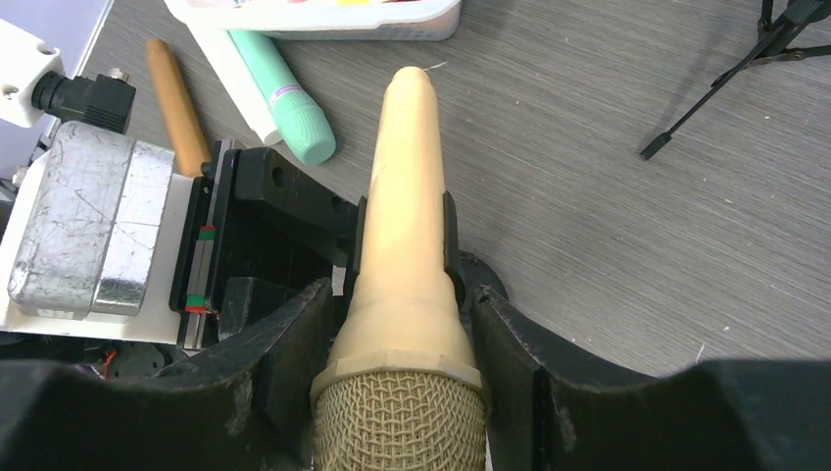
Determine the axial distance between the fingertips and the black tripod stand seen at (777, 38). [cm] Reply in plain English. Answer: About 18.2 cm.
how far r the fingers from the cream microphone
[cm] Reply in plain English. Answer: roughly 5.9 cm
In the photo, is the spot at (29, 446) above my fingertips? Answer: No.
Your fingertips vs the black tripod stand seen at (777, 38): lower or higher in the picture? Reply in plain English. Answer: The fingertips are lower in the picture.
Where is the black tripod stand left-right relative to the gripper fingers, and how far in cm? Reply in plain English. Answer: About 23.3 cm right, I think.
